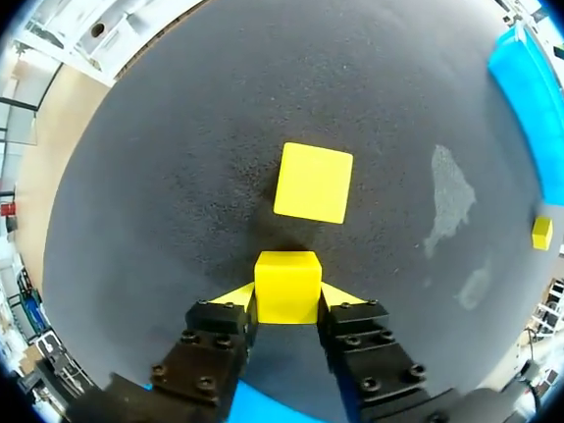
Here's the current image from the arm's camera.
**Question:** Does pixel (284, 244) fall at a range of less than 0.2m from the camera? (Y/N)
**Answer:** Y

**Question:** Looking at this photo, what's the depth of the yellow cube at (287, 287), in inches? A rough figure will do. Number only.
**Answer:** 3

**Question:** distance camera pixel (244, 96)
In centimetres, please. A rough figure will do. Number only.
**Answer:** 11

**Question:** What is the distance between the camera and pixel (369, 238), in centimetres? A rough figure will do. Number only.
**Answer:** 11

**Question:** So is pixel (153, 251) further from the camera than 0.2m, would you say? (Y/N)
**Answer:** N

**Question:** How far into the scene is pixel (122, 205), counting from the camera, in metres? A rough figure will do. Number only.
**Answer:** 0.12

